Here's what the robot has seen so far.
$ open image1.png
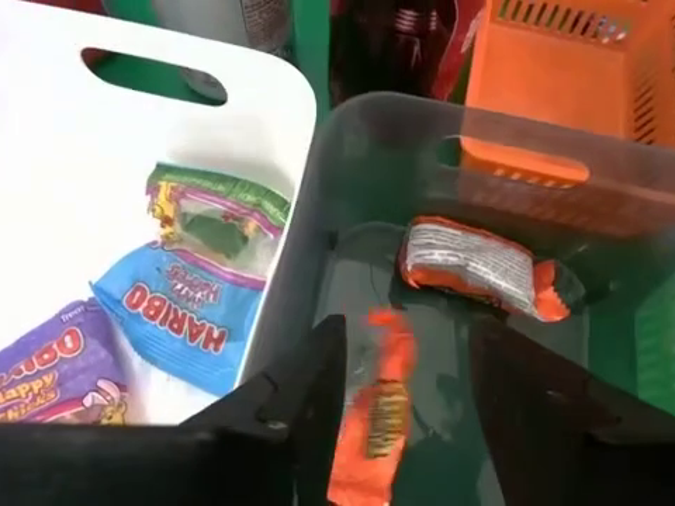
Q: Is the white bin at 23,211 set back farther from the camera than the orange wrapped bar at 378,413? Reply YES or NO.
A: YES
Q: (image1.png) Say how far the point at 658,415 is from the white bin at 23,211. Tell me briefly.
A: Looks like 23.7cm.
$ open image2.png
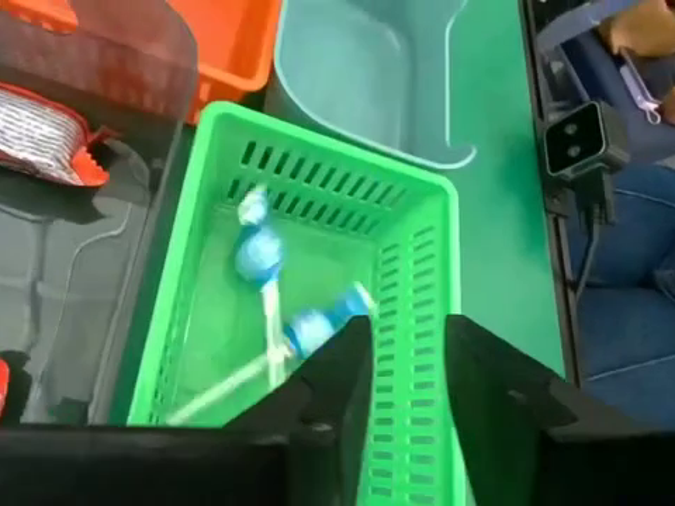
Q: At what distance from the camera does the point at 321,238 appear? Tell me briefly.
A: Roughly 23.3cm.
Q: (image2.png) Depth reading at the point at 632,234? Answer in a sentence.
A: It's roughly 56.1cm from the lens.
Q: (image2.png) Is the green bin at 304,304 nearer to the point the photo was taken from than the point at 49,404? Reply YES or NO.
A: NO
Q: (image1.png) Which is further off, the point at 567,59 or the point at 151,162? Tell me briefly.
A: Farther: the point at 567,59
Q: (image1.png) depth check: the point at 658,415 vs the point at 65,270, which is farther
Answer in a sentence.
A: The point at 65,270 is more distant.
